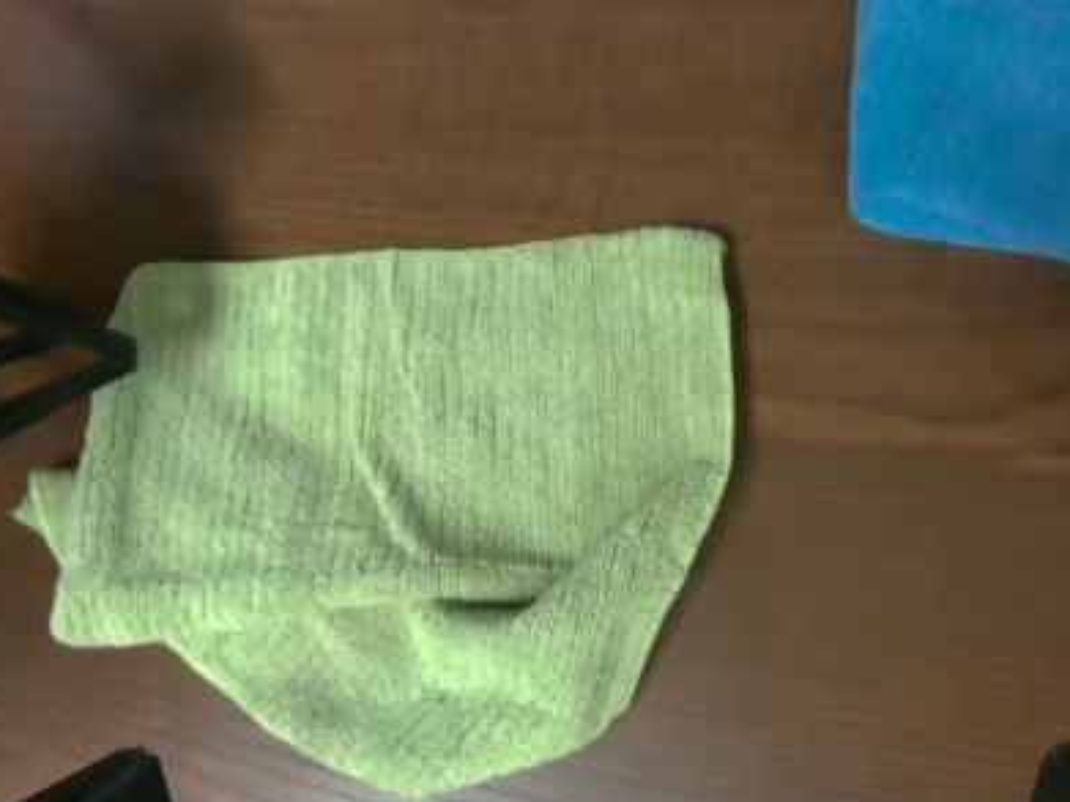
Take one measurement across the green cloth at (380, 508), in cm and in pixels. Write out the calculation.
True size ≈ 23.0 cm
Edges: (363, 255), (400, 791)
Size in pixels = sqrt((400 - 363)^2 + (791 - 255)^2) = 537 px
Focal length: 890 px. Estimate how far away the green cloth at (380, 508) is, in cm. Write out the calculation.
Depth = focal length * true size / size in pixels = 890 * 23.0 / 537 = 38.1 cm
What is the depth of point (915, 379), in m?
0.343
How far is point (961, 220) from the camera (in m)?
0.326
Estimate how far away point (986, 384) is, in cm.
33.7
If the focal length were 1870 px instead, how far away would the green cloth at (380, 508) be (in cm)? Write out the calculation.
Depth = focal length * true size / size in pixels = 1870 * 23.0 / 537 = 80.1 cm
